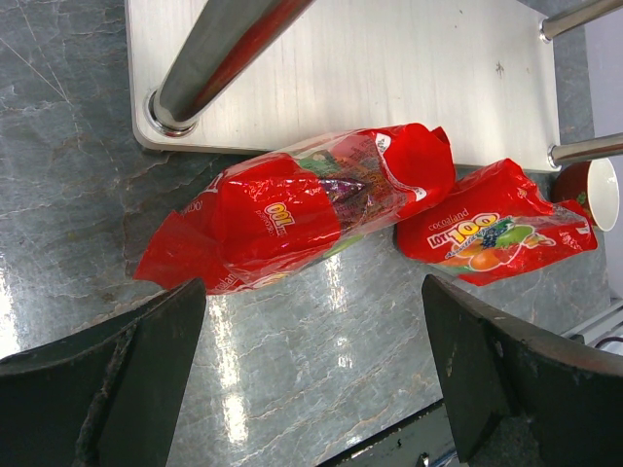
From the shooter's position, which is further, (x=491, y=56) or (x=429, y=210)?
(x=491, y=56)

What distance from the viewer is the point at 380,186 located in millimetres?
211

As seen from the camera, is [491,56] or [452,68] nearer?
[452,68]

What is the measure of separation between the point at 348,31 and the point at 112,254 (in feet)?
0.790

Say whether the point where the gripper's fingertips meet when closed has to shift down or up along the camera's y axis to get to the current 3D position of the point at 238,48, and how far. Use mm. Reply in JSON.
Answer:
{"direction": "up", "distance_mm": 85}

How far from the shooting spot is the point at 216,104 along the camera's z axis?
0.773ft

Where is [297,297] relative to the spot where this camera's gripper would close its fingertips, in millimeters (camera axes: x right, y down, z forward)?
(-15, 36, 187)

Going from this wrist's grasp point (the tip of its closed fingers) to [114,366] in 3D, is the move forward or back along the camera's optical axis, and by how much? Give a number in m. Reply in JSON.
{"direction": "back", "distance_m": 0.058}

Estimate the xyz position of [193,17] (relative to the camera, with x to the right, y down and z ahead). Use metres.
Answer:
(-0.075, -0.132, 0.230)

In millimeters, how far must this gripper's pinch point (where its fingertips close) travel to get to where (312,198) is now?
58

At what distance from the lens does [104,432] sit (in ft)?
0.285

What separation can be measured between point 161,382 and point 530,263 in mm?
401

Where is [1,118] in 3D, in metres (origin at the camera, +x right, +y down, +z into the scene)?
(-0.190, -0.070, 0.227)

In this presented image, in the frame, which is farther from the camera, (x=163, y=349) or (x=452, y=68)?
(x=452, y=68)

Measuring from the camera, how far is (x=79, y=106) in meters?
0.249

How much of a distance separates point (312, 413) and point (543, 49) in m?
0.502

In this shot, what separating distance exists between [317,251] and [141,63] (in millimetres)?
145

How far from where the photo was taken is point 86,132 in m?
0.251

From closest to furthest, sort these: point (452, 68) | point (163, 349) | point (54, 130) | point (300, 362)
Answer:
point (163, 349), point (54, 130), point (300, 362), point (452, 68)

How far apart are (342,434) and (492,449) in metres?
0.309

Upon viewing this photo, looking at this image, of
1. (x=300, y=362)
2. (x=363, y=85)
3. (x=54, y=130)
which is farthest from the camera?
(x=300, y=362)

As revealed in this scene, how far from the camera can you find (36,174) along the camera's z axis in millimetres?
235

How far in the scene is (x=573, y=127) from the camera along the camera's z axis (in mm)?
659

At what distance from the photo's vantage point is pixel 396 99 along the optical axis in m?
0.324

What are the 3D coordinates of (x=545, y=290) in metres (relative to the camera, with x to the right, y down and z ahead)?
(0.350, 0.084, 0.578)

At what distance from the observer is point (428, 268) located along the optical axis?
43.1cm

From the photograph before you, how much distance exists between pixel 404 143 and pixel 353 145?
1.72 inches
